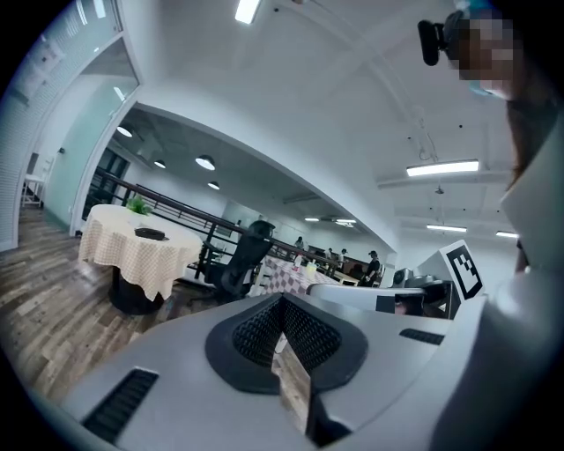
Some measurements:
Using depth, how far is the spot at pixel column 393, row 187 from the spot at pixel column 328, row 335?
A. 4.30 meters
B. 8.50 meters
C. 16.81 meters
A

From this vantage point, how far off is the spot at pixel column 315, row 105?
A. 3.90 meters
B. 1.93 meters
B

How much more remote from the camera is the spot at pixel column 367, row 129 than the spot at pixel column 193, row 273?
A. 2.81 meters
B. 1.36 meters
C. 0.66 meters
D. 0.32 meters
D

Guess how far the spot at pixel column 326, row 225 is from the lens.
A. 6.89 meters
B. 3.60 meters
A

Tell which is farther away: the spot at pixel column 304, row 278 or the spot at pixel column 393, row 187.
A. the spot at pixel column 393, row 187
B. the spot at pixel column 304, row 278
A

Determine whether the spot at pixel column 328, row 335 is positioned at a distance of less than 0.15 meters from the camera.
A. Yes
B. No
A

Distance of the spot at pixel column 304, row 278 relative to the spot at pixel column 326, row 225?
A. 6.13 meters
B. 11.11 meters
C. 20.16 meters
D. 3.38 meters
A

